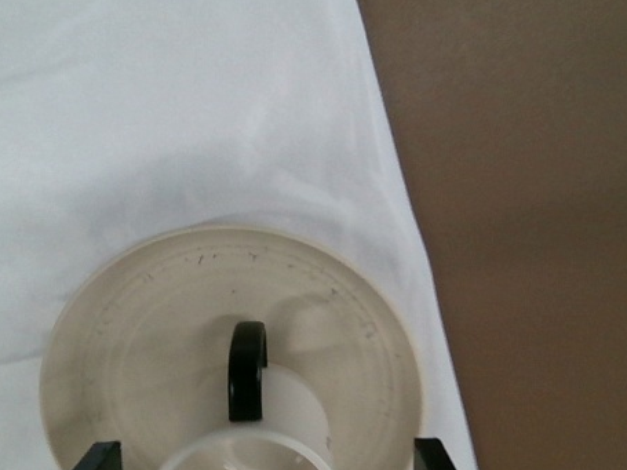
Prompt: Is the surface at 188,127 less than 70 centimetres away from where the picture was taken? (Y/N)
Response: Y

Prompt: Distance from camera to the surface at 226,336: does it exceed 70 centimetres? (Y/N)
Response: N

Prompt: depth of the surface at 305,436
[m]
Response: 0.253 metres

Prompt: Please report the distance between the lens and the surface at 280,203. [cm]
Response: 30.9 centimetres

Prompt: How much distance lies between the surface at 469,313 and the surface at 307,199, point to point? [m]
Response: 0.123 metres

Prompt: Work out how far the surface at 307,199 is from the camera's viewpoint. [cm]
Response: 30.9 centimetres

